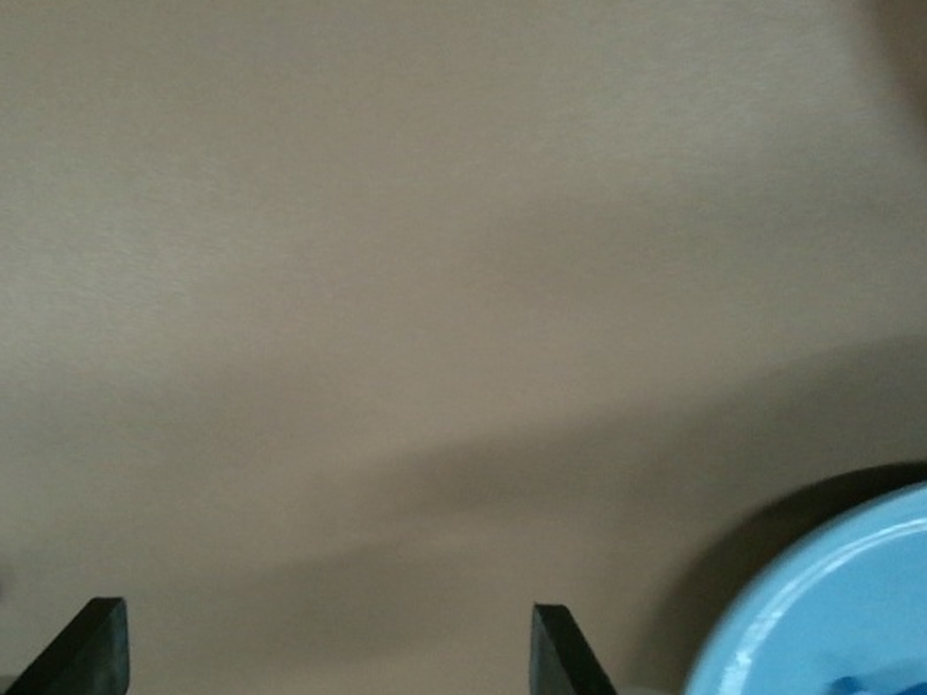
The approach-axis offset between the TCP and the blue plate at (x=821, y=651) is 5.4 cm.
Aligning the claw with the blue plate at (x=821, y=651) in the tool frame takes 15.6 cm right and 3.2 cm down.
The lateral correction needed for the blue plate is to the right.
